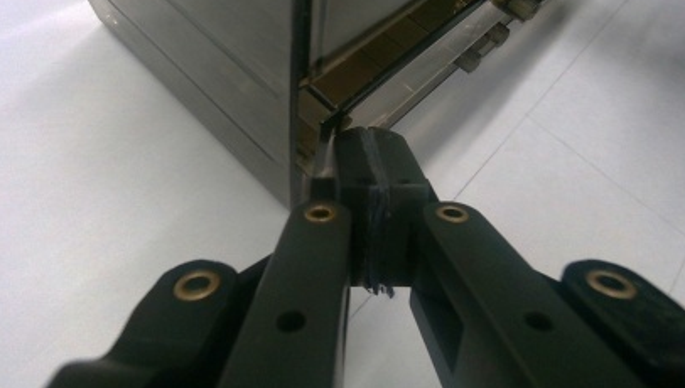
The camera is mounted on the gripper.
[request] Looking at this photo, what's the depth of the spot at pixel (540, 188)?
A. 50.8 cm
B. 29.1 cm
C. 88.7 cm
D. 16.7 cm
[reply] D.
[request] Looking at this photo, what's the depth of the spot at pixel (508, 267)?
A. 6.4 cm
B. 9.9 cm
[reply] A.
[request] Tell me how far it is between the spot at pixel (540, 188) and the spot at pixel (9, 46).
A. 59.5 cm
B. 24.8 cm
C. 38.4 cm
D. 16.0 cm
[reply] B.
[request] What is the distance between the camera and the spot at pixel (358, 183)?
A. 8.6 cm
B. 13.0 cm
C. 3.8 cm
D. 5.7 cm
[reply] A.
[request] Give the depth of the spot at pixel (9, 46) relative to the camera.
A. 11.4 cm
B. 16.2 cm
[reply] B.
